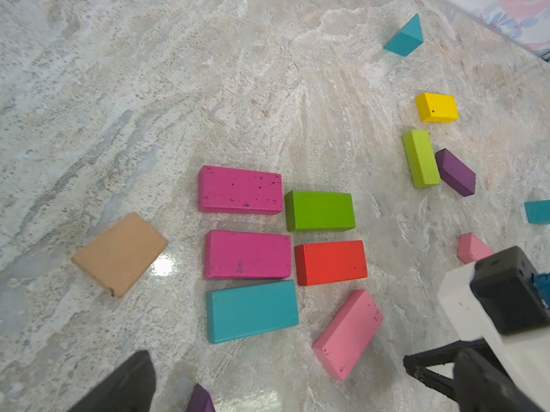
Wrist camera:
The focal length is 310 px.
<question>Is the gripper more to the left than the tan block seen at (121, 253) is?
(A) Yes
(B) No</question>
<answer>B</answer>
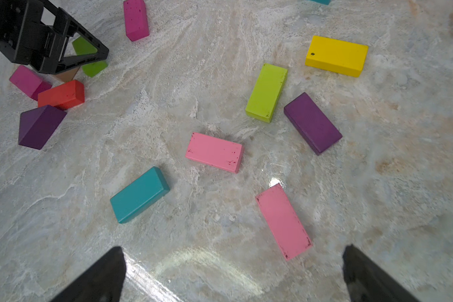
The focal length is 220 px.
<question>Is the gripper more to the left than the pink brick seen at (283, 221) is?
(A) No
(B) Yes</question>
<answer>B</answer>
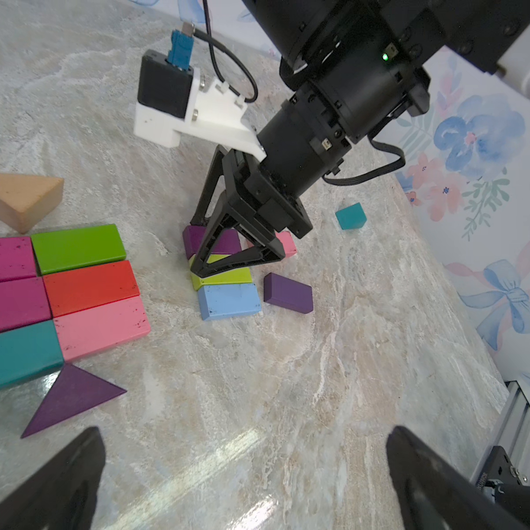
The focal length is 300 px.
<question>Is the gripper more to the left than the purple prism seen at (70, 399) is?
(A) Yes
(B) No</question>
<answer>B</answer>
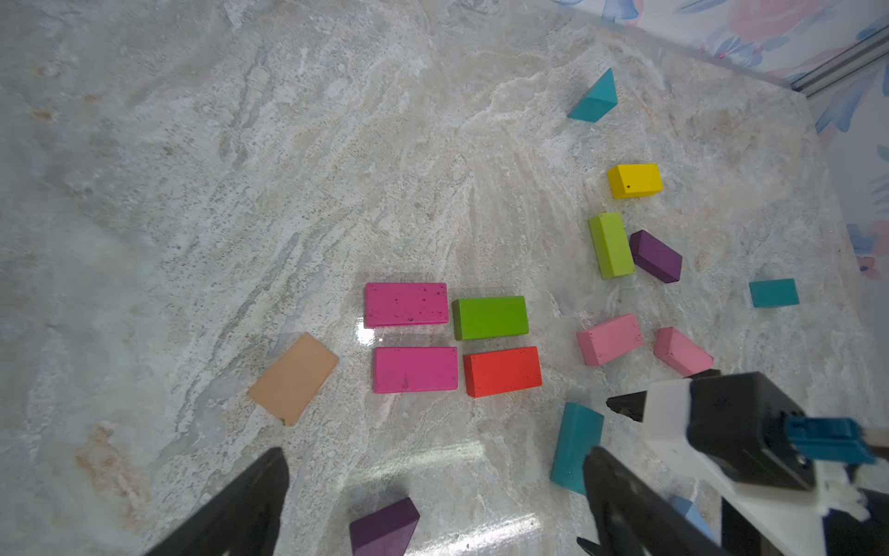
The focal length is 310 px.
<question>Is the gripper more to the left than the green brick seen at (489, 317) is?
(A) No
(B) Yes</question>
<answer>B</answer>
